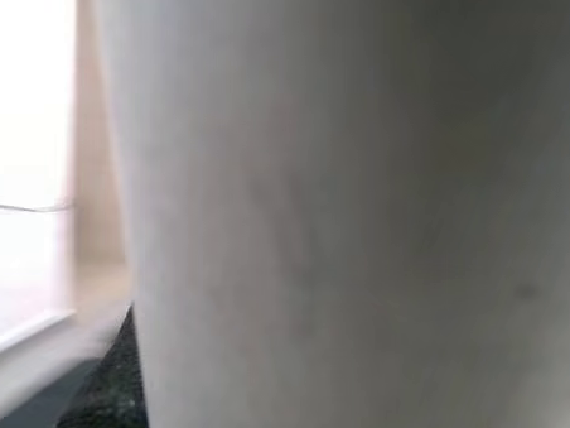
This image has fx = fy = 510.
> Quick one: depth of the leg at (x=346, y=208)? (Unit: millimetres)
51
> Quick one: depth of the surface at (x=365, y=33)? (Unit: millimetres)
47
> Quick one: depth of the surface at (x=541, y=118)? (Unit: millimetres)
49
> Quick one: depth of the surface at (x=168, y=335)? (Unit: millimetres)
62
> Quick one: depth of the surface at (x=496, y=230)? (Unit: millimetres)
52
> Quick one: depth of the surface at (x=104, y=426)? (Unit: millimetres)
65
